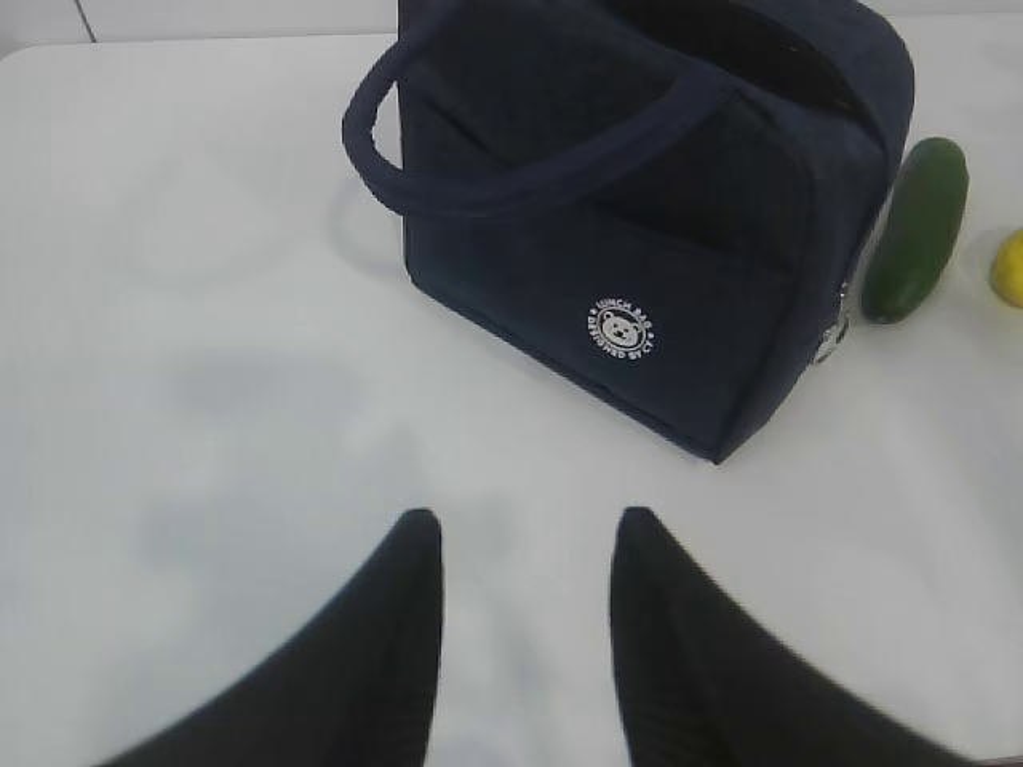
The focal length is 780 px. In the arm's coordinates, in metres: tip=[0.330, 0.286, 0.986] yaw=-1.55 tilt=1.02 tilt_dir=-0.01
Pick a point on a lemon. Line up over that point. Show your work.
Lemon: at (1007, 266)
Where the gripper would land: below the picture
Gap right in the picture ≈ 0.282 m
Gap up in the picture ≈ 0.266 m
Picture right, in the arm's axes = (cos(yaw), sin(yaw)) = (cos(-1.55), sin(-1.55)) = (0.021, -1.000)
Picture up, in the arm's axes = (-sin(yaw), cos(yaw)) = (1.000, 0.021)
Move = gap right × picture right + gap up × picture up = 0.282 × (0.021, -1.000) + 0.266 × (1.000, 0.021) = (0.272, -0.276) m
Goal = tip + move = (0.330, 0.286) + (0.272, -0.276) = (0.602, 0.010) m
Length of the move = √(0.272² + (-0.276)²) = 0.388 m
Lined up already (within 0.02 m)? 0.388 ≥ 0.02, so no
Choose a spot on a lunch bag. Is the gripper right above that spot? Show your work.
Lunch bag: at (656, 210)
Where the gripper would land: below the picture
Gap right in the picture ≈ 0.056 m
Gap up in the picture ≈ 0.185 m
Picture right, in the arm's axes = (cos(yaw), sin(yaw)) = (cos(-1.55), sin(-1.55)) = (0.021, -1.000)
Picture up, in the arm's axes = (-sin(yaw), cos(yaw)) = (1.000, 0.021)
Move = gap right × picture right + gap up × picture up = 0.056 × (0.021, -1.000) + 0.185 × (1.000, 0.021) = (0.186, -0.052) m
Goal = tip + move = (0.330, 0.286) + (0.186, -0.052) = (0.516, 0.234) m
Length of the move = √(0.186² + (-0.052)²) = 0.193 m
Lined up (within 0.02 m)? 0.193 ≥ 0.02, so no
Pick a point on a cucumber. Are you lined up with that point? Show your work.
Cucumber: at (915, 224)
Where the gripper would land: below the picture
Gap right in the picture ≈ 0.225 m
Gap up in the picture ≈ 0.278 m
Picture right, in the arm's axes = (cos(yaw), sin(yaw)) = (cos(-1.55), sin(-1.55)) = (0.021, -1.000)
Picture up, in the arm's axes = (-sin(yaw), cos(yaw)) = (1.000, 0.021)
Move = gap right × picture right + gap up × picture up = 0.225 × (0.021, -1.000) + 0.278 × (1.000, 0.021) = (0.283, -0.219) m
Goal = tip + move = (0.330, 0.286) + (0.283, -0.219) = (0.613, 0.067) m
Length of the move = √(0.283² + (-0.219)²) = 0.358 m
Lined up (within 0.02 m)? 0.358 ≥ 0.02, so no
